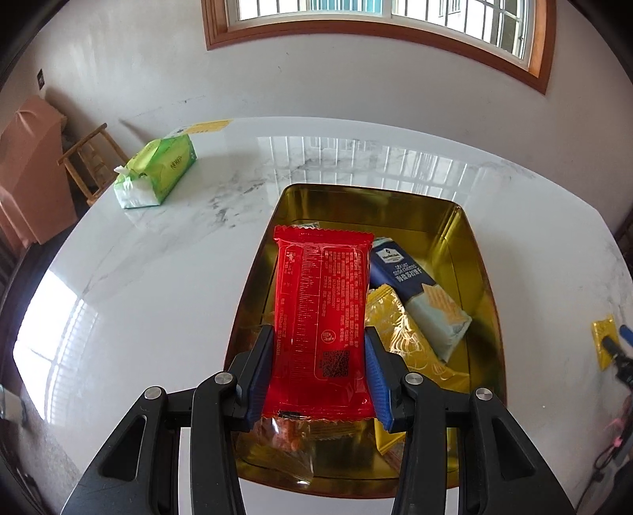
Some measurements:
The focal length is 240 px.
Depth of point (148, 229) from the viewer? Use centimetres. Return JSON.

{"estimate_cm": 26.9}

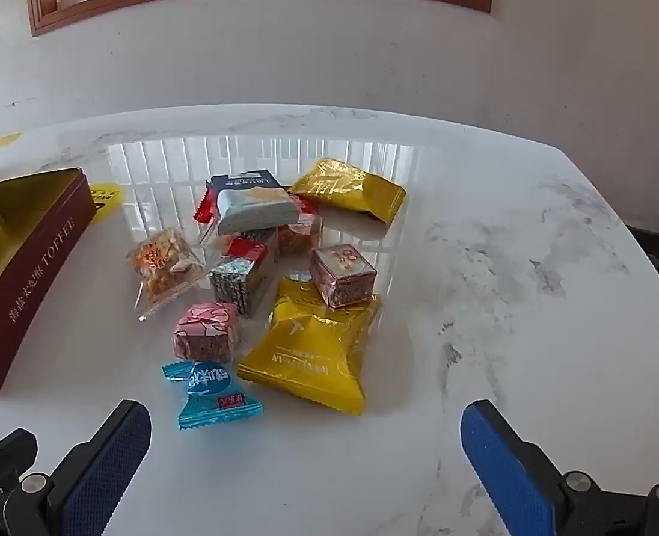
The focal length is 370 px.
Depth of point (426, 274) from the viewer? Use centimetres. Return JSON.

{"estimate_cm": 29.0}

